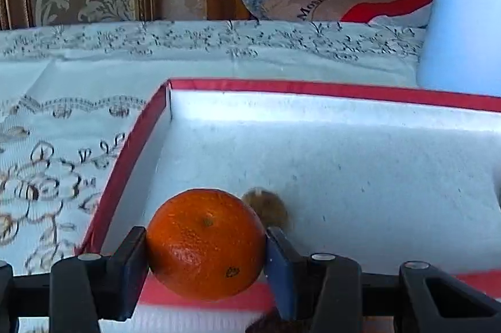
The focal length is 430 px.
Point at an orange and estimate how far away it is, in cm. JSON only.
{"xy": [205, 239], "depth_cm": 13.5}
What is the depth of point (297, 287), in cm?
10.3
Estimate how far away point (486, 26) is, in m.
0.333
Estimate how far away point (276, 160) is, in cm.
30.2
